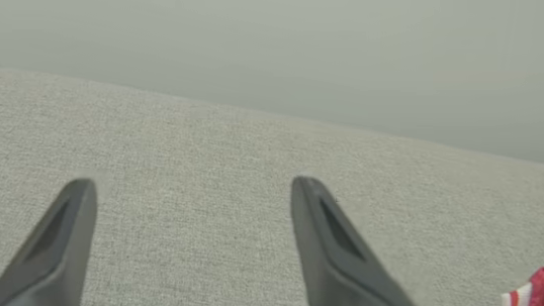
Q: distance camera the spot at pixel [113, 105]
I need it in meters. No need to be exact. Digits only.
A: 0.42
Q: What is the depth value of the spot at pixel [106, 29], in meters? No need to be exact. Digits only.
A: 0.67
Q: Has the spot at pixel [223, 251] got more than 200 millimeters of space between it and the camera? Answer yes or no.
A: yes
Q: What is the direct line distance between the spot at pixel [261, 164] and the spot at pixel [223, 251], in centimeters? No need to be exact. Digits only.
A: 11
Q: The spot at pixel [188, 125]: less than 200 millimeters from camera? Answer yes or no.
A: no
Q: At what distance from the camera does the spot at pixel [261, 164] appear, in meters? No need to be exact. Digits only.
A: 0.39
